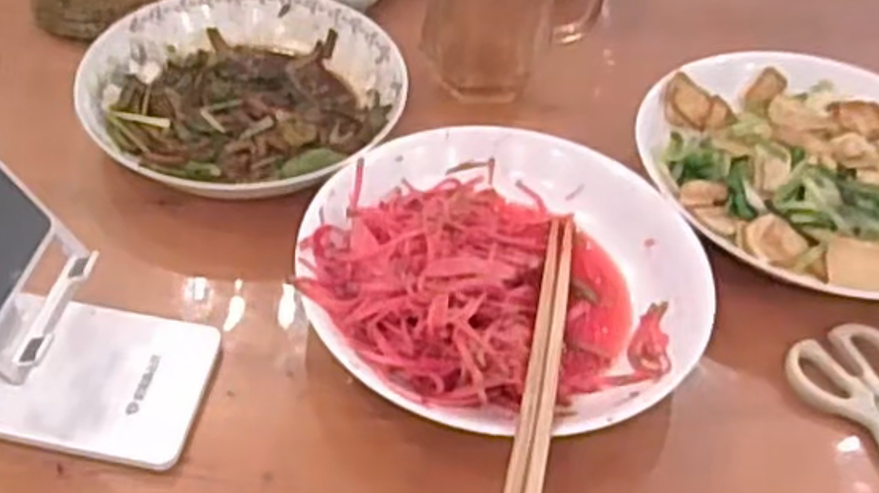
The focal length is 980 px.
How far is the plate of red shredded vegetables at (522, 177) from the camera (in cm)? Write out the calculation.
Edge pixels: (295, 272), (712, 272)
Real size ≈ 21.7 cm
Apparent size = 712 - 295 = 417 px
Depth = focal length * real size / apparent size = 980 * 21.7 / 417 = 51.0 cm
